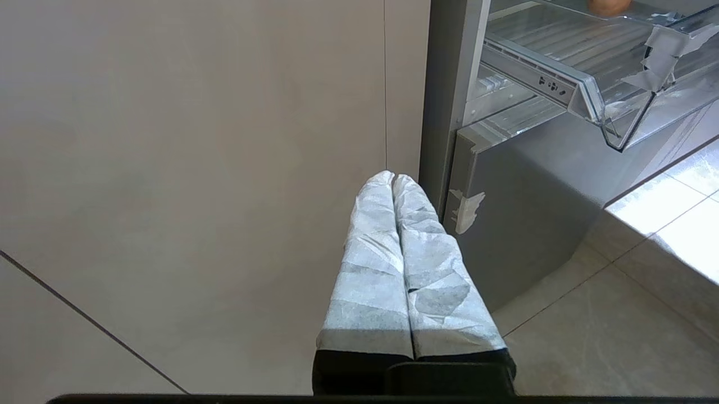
Tell me the distance from the viewpoint to pixel <83, 337>. In millimeters, please. Tell me briefly.
=> Depth: 406 millimetres.
Pixel <323, 100> and pixel <438, 166>: which one is nearer to the camera? Tell me briefly.
=> Going with pixel <323, 100>.
Estimate how far from the lens pixel <422, 50> is. In millimeters, please. Tell me briefly.
=> Its depth is about 449 millimetres.
I need to know if pixel <512, 122> is closer than 300 millimetres to the camera. (yes/no)
=> no
Now find how far pixel <259, 87> is from pixel <438, 166>. In millimeters, please. Tell me briefly.
=> About 332 millimetres, straight-line.
how far away is pixel <259, 87> from the camera in this shot
In millimeters, please. Tell me briefly.
=> The camera is 360 millimetres from pixel <259, 87>.
What distance is there between pixel <323, 100> and pixel <422, 50>? In millimeters, please. Tell me briefly.
=> Close to 144 millimetres.
Pixel <11, 37> is how far from the camera? In millimeters, please. Tell me briefly.
=> Looks like 238 millimetres.
